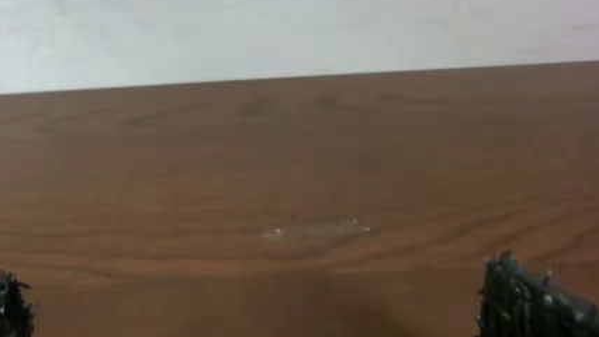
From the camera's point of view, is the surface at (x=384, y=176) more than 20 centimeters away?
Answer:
Yes.
